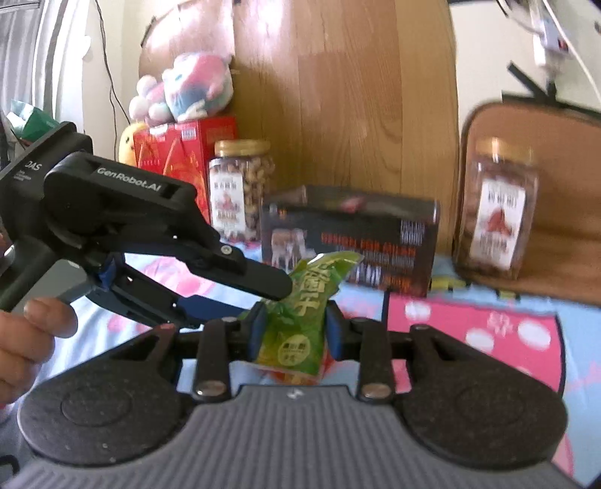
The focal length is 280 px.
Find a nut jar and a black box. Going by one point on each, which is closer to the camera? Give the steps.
Nut jar: at (240, 170), depth ≈ 39.2 cm
Black box: at (305, 221), depth ≈ 29.7 cm
Compare the depths: 29.7 < 39.2
Closer: black box
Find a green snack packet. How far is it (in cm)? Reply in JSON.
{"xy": [293, 338], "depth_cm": 12.3}
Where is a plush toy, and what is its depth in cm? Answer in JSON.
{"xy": [199, 88], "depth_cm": 40.7}
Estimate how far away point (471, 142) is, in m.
0.326
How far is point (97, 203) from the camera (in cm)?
9.9
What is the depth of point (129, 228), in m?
0.110
